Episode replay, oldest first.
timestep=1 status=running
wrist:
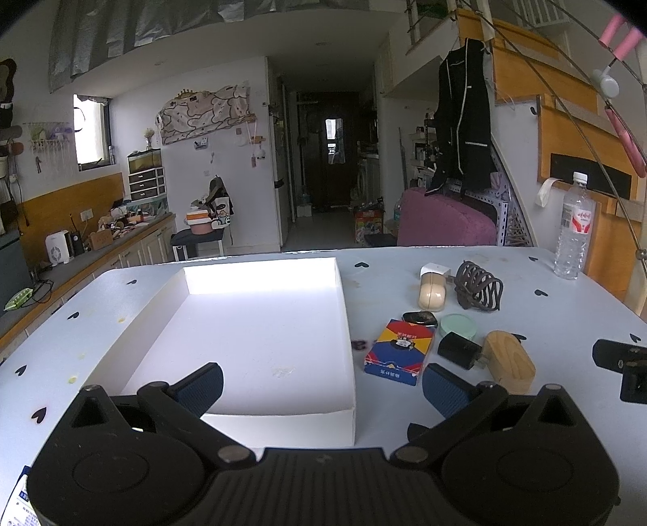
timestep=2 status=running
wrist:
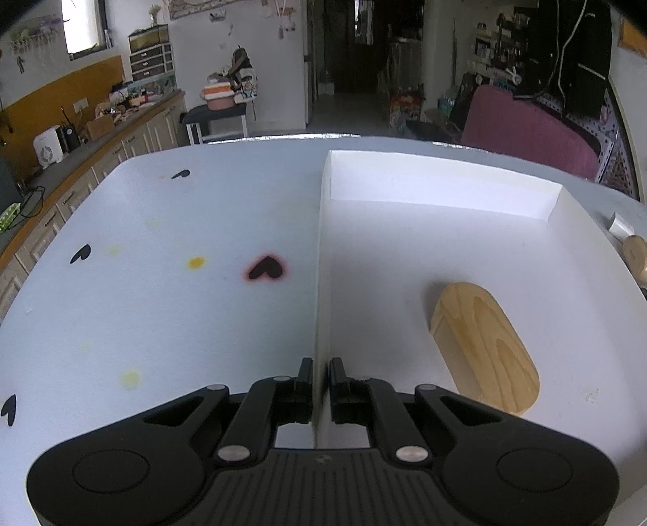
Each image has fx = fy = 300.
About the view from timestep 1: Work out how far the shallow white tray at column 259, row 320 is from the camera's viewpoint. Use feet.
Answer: Approx. 1.4 ft.
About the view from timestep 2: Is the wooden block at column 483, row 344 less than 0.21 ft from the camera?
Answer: No.
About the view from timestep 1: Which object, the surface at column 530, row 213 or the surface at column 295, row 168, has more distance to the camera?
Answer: The surface at column 295, row 168.
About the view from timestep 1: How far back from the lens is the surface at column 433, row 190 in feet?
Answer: Approx. 3.9 ft.
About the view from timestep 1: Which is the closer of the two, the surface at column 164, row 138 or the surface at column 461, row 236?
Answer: The surface at column 461, row 236.
